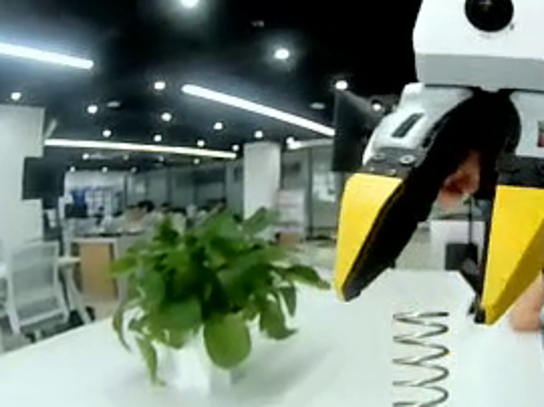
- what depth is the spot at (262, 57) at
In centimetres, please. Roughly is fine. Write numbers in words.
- four hundred eighty-five centimetres
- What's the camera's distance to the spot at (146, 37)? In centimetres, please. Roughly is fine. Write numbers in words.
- four hundred twenty-one centimetres
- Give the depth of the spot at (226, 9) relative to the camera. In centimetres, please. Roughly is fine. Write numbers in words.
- three hundred seventy-seven centimetres
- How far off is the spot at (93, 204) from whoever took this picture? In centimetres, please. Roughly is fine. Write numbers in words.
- six hundred thirty centimetres
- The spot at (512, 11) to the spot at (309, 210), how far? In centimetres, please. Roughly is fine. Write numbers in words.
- five hundred fifty-one centimetres
